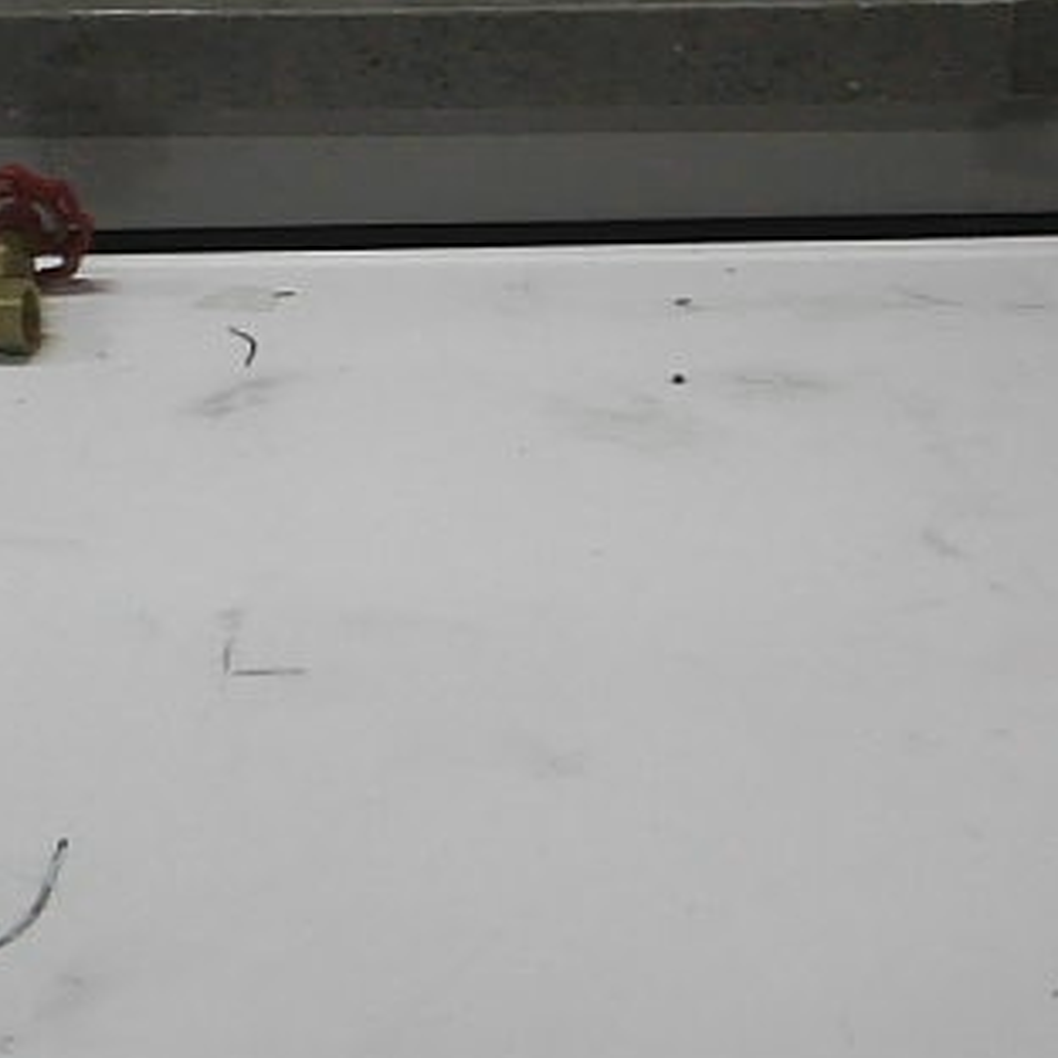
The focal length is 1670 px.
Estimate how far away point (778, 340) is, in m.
0.57
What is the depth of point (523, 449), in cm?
50.7
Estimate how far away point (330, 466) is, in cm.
50.1
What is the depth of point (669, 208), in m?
0.67
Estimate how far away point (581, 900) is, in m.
0.33
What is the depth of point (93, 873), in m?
0.34
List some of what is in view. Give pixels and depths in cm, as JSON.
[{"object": "brass valve red handle", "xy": [8, 218], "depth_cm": 60.0}]
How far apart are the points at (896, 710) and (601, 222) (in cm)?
32.6
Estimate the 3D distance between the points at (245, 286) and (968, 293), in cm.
26.8
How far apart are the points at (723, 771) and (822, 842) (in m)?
0.03
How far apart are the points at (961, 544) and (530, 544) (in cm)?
11.7
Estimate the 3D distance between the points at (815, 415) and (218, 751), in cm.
22.6
